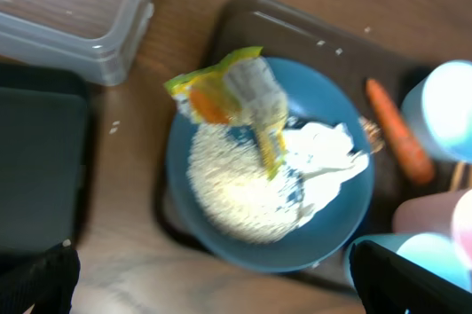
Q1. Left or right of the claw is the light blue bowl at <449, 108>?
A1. right

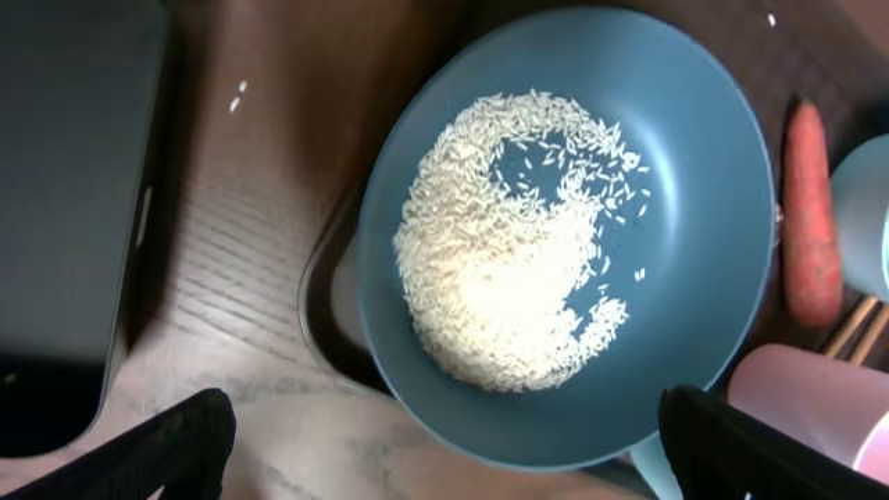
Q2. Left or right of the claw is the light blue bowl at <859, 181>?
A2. right

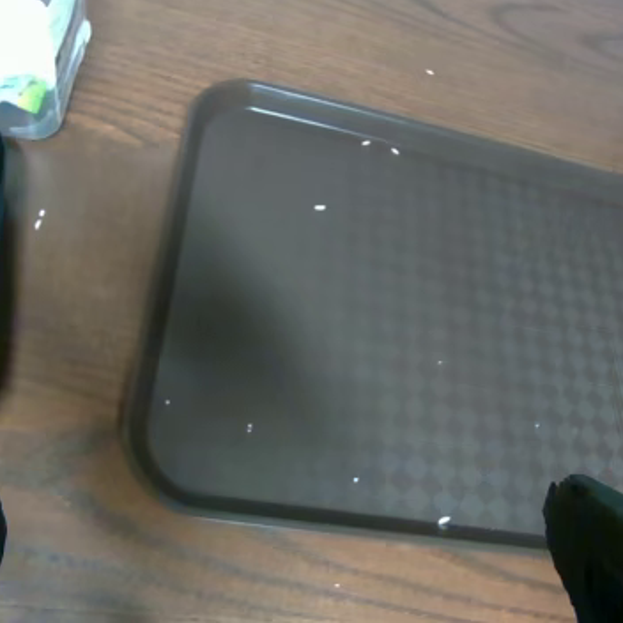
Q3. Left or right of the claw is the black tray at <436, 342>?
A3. right

